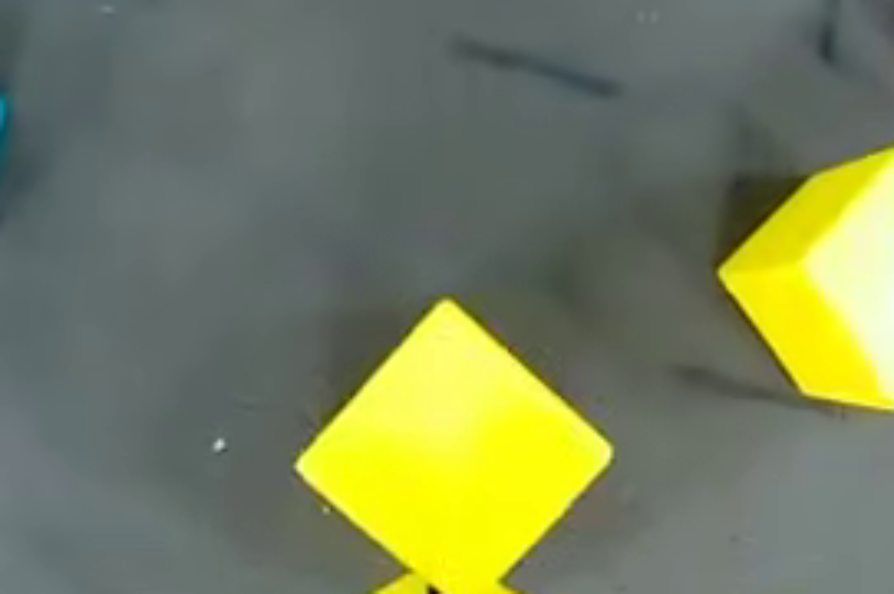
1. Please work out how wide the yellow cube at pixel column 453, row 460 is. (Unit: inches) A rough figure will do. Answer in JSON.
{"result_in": 1}
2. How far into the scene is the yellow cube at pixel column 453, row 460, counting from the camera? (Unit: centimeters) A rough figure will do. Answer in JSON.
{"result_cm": 8}
